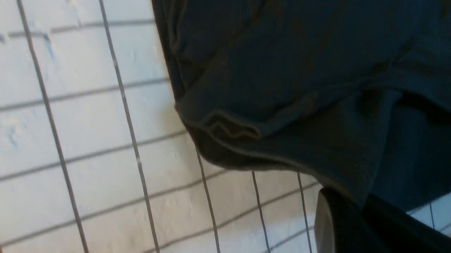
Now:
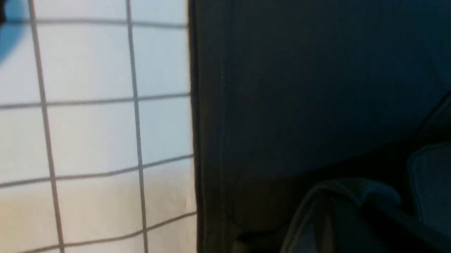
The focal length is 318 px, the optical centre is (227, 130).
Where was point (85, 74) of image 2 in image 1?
out of view
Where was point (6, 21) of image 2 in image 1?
out of view
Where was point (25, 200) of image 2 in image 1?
out of view
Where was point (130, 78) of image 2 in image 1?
out of view
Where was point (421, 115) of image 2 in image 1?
out of view
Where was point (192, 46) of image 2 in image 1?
out of view
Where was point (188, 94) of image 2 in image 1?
out of view
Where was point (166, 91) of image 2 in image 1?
out of view
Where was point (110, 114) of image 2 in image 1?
out of view
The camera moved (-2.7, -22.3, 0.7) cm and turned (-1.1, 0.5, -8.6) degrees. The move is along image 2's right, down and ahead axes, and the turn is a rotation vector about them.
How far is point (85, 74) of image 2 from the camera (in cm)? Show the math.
Match in image 1: out of view, so can't triangulate
Depth by eye ≈ 17.6 cm
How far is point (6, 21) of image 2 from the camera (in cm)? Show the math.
Match in image 1: out of view, so can't triangulate
Depth by eye ≈ 15.4 cm
